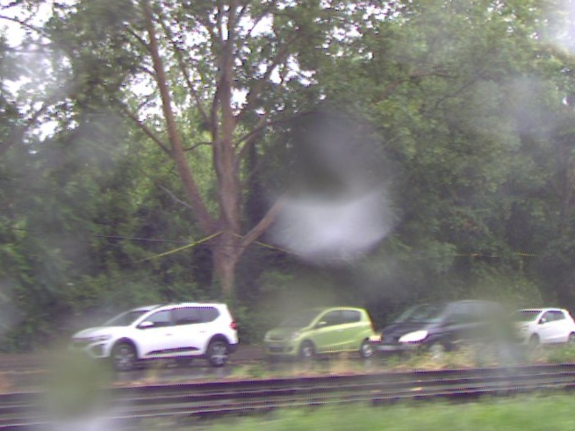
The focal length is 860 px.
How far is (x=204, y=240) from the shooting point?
111ft

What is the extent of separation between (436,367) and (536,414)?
926 cm

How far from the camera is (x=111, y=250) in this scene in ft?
92.0

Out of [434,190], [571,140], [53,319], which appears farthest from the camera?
[571,140]

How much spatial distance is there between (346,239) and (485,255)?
12.4 metres

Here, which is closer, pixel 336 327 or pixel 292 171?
pixel 336 327

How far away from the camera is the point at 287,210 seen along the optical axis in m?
34.7

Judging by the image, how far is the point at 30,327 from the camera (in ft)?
82.1

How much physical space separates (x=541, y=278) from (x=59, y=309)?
27.9m

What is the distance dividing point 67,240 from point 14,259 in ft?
12.0

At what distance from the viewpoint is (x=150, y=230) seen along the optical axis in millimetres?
31930

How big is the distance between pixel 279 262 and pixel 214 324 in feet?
39.2

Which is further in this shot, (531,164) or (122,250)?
(531,164)

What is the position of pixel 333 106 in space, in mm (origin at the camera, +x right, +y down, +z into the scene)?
(1512, -3628, 31155)

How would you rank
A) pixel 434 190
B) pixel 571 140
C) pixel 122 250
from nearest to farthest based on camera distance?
pixel 122 250 → pixel 434 190 → pixel 571 140

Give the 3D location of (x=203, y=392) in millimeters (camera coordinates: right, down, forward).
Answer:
(-1177, 2378, 11847)

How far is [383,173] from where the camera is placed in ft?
133

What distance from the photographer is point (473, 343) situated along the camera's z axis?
62.4 feet

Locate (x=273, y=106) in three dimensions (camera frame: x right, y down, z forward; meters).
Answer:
(-0.62, -3.84, 32.58)

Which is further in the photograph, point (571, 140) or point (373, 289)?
point (571, 140)

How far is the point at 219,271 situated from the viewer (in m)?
31.8

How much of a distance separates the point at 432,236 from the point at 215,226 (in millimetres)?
8675

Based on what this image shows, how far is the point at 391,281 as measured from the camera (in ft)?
125
